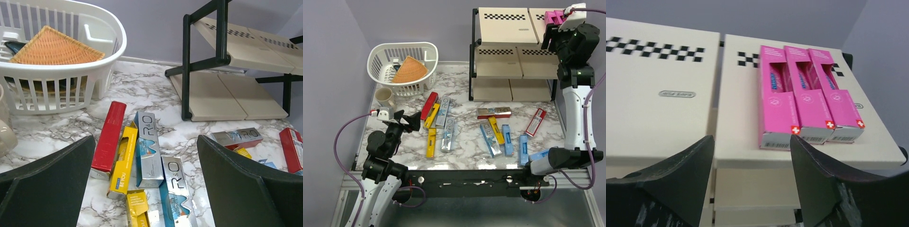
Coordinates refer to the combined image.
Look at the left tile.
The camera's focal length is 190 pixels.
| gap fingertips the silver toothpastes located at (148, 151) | 27.8 cm |
